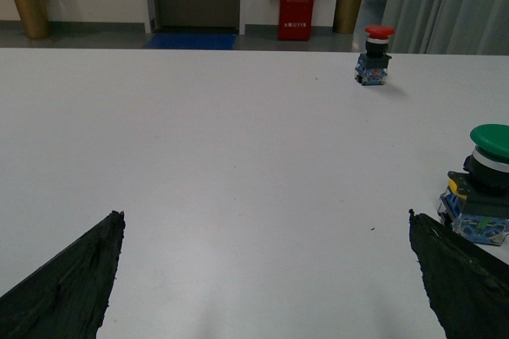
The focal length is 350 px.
* **the green button at (480, 185) side relative to gripper (left/right):** right
* **gripper advance to level with the green button at (480, 185):** 0.10 m
